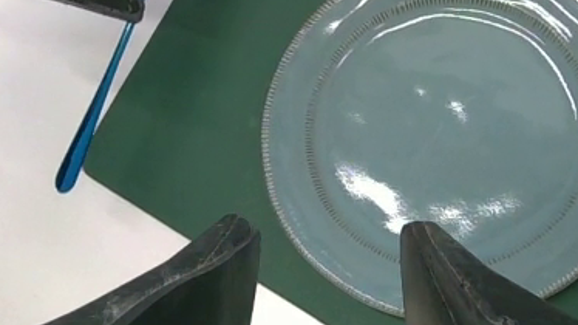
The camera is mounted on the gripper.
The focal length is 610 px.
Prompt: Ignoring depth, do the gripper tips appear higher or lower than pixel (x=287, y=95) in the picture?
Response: Lower.

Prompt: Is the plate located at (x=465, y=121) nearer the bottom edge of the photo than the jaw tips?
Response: No.

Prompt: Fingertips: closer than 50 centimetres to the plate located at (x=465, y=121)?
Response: Yes.

